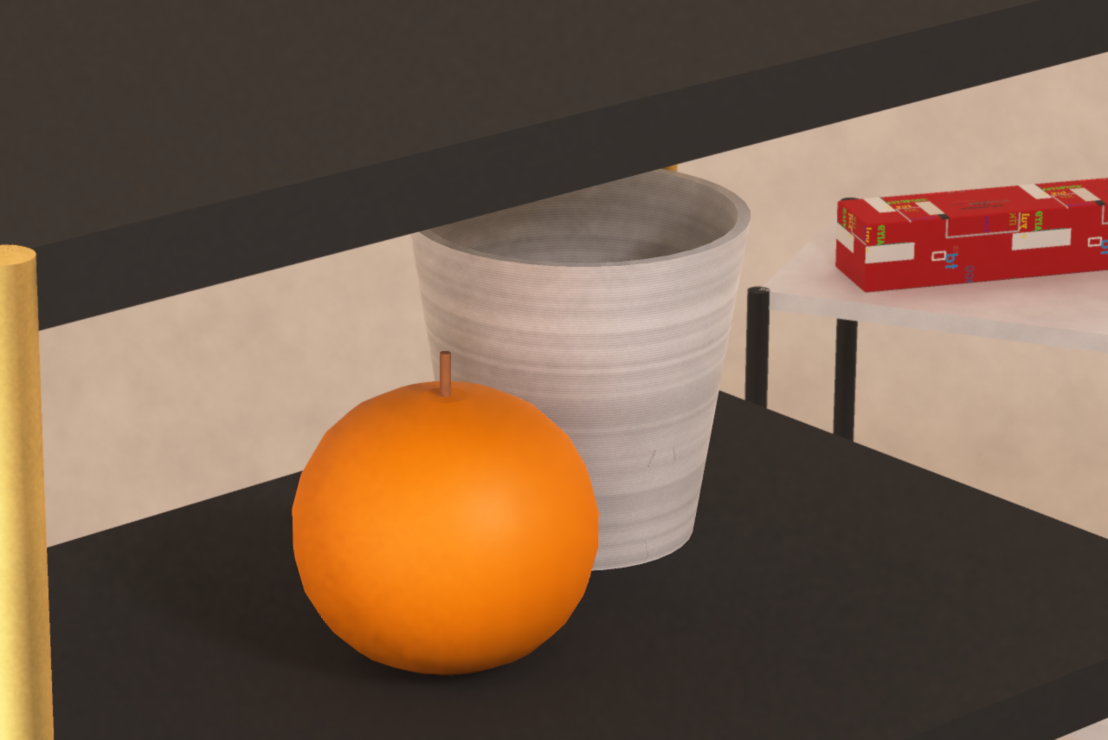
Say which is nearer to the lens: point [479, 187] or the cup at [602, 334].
Point [479, 187] is closest.
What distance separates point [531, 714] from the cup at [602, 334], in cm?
Around 9.9cm, point to point.
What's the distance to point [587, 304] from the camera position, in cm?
Looks like 97.2cm.
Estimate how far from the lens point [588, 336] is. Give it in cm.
It's 97.6cm away.
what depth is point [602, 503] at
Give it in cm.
99.9cm or so.
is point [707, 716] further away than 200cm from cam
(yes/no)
no
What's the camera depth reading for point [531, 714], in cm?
Somewhere near 92.9cm.
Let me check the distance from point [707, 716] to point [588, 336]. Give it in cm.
That's roughly 10.1cm.
